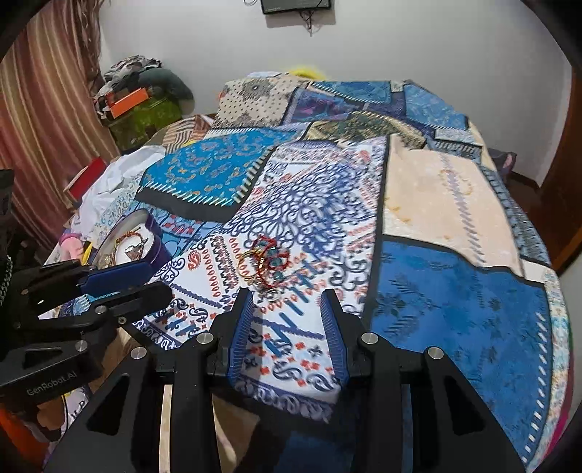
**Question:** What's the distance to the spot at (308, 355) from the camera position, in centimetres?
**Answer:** 10

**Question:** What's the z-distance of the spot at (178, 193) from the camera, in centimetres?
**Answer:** 30

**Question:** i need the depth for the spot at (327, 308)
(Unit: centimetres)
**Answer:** 10

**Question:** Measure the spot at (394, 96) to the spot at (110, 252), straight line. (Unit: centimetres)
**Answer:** 80

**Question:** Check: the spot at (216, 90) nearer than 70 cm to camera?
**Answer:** No

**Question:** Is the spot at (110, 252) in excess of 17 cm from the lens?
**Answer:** Yes

